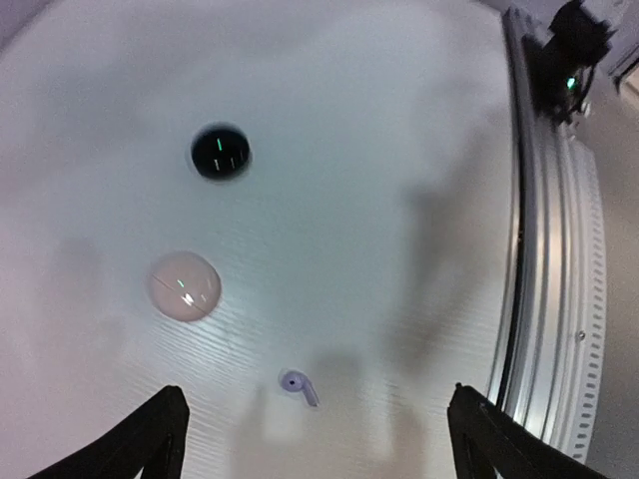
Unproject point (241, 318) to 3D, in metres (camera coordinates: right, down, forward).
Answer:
(-0.056, 0.061, 0.240)

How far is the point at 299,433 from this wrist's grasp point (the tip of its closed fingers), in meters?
0.15

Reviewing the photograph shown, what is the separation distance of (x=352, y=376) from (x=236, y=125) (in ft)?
0.78

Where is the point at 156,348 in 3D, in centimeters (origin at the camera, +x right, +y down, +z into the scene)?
(-11.8, 8.3, 22.2)

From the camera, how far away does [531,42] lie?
0.44m

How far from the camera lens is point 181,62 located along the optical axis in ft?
1.04

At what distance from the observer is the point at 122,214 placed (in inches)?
9.94

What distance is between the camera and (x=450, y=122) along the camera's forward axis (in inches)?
13.44

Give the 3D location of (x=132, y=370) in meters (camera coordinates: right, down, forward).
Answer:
(-0.136, 0.100, 0.213)

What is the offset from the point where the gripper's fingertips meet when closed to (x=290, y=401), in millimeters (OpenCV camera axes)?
(-20, 67, 132)

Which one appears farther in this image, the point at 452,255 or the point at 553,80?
the point at 553,80

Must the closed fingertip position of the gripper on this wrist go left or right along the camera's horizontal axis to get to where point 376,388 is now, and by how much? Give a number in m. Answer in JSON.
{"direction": "right", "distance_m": 0.045}

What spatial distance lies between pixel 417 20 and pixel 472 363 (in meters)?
0.45

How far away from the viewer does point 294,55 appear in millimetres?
342

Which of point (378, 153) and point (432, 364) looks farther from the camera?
point (378, 153)

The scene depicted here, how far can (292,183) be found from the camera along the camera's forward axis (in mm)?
285

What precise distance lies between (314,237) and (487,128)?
0.25 m

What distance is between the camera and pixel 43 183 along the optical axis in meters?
0.25

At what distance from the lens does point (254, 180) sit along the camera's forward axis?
0.28 metres

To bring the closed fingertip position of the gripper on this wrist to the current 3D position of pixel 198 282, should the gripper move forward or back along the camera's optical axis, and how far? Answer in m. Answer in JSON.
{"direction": "forward", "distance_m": 0.136}

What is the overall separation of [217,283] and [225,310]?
2.1 cm

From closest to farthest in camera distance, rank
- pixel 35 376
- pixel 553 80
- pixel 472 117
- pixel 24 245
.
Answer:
pixel 35 376 < pixel 24 245 < pixel 472 117 < pixel 553 80

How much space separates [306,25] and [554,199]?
36.4cm

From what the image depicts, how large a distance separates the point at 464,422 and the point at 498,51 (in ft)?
1.75

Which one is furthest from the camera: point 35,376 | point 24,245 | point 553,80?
point 553,80

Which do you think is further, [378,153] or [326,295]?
[378,153]

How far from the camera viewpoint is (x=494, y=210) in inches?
12.18
